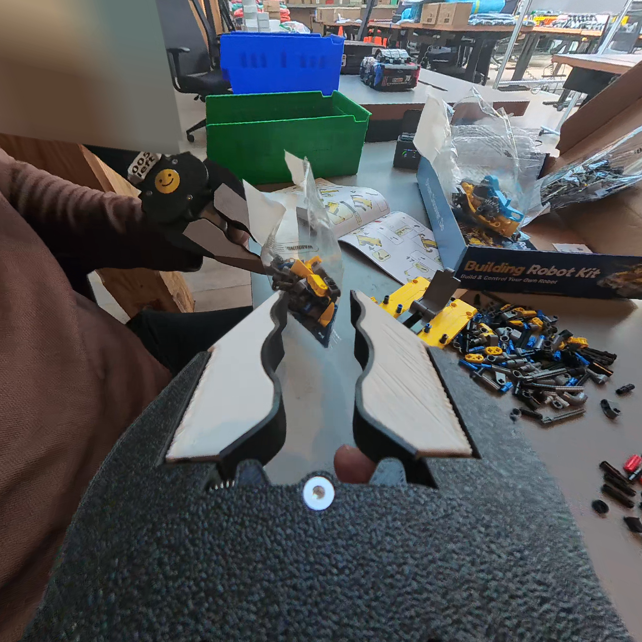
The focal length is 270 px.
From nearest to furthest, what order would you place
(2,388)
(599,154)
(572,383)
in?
(2,388) < (572,383) < (599,154)

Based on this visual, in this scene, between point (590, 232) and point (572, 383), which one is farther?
point (590, 232)

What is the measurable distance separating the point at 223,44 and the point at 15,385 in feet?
2.573

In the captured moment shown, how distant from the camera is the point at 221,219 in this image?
283mm

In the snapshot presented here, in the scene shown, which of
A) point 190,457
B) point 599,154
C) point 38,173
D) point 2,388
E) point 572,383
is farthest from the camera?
point 599,154

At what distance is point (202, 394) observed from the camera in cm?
7.7

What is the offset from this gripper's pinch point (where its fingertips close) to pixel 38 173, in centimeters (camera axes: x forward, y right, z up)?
(17.0, -33.7, 16.3)

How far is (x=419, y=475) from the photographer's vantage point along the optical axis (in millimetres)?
64

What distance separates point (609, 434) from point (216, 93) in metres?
3.460

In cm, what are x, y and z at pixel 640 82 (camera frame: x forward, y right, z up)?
(39.7, 47.2, 35.2)

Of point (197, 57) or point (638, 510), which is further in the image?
point (197, 57)

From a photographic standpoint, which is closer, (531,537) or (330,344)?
(531,537)

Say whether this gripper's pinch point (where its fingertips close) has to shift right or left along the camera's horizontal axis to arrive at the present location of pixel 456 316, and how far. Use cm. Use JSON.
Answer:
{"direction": "right", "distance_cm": 13.1}

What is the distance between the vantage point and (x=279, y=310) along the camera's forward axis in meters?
0.119

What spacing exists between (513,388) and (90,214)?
505mm

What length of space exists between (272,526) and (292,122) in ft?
1.775

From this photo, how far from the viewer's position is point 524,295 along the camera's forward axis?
32.6 cm

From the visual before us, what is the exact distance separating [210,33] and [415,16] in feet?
7.276

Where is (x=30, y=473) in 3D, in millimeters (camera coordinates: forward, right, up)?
(170, -183, -96)

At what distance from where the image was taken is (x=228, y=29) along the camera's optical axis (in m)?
3.770

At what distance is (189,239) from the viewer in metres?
0.261

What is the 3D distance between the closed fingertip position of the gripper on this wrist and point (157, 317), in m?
0.413

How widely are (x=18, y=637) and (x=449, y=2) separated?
3.774 meters

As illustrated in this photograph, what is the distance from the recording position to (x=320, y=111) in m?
0.615

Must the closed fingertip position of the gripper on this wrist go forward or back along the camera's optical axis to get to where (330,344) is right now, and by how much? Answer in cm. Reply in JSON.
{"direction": "forward", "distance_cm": 12.4}

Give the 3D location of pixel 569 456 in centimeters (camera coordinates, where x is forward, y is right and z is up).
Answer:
(20.8, 19.2, -10.5)

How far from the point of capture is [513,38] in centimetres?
217.1
